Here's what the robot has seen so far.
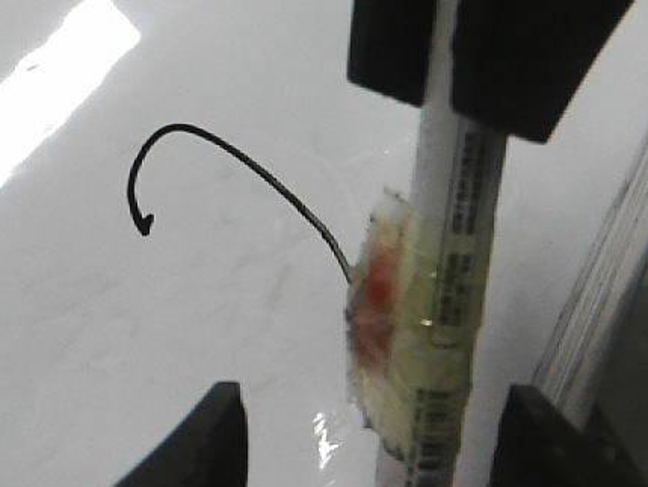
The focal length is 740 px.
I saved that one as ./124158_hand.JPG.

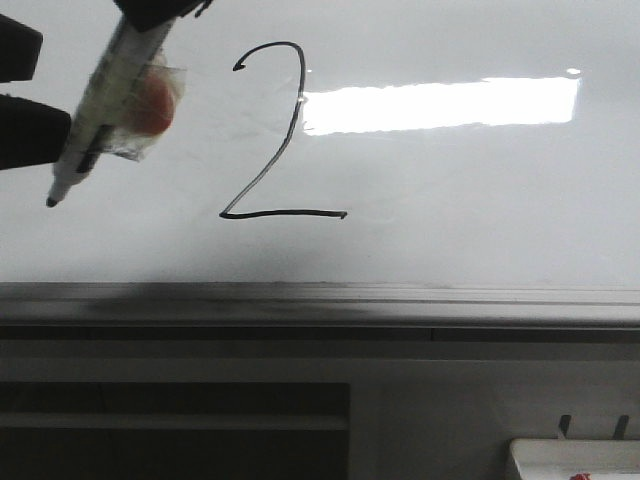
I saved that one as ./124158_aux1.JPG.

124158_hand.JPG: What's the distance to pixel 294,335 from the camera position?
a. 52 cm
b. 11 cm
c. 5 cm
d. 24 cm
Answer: d
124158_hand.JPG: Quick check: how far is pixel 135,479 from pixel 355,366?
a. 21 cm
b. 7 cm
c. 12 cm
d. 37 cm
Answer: b
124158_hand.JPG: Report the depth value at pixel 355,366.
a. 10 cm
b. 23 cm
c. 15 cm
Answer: c
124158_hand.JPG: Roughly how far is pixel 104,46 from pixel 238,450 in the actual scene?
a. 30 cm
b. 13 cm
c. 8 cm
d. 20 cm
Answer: d
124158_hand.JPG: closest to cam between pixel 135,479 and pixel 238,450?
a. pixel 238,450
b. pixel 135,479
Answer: b
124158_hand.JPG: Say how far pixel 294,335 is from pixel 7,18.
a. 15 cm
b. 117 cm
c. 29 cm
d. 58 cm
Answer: a
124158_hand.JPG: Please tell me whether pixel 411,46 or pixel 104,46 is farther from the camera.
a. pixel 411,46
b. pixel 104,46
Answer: b
